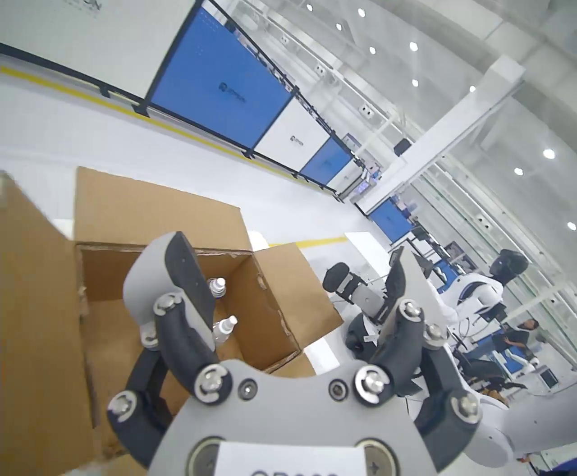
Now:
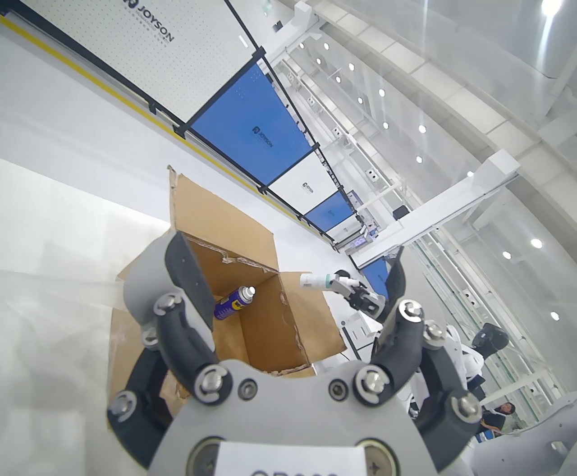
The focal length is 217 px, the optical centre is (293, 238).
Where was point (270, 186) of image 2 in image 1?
[256, 148]
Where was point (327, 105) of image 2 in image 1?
[303, 40]
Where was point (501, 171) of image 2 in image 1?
[506, 80]
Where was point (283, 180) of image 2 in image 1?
[268, 138]
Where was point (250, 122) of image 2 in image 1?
[214, 79]
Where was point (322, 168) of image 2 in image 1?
[308, 116]
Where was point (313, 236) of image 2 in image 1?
[314, 191]
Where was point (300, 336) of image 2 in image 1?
[285, 322]
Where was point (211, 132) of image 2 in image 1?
[173, 102]
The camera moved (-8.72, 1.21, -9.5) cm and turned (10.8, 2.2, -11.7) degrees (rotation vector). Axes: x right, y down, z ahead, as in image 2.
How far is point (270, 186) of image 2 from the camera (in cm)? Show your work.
Match in image 1: (256, 148)
Lens distortion: small
Without the rotation = (256, 148) rotated by (-10.8, -2.2, 11.7) degrees = (264, 186)
Disparity in x = 264 − 270 = -6 px, too small to triangulate
Depth ≈ 354.0 cm
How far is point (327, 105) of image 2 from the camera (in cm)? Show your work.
Match in image 1: (303, 40)
Lens distortion: too large to triangulate
Depth ≈ 867.2 cm
